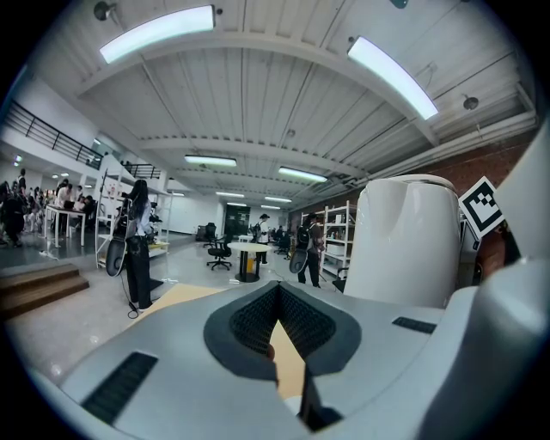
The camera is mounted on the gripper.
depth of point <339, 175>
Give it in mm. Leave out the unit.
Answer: 3424
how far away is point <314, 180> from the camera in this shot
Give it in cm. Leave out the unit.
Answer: 414.9
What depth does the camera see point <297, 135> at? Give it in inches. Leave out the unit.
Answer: 83.5
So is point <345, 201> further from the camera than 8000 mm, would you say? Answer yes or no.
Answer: No.
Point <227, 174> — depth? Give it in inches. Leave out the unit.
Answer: 164.4
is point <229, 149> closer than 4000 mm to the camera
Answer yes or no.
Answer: Yes.
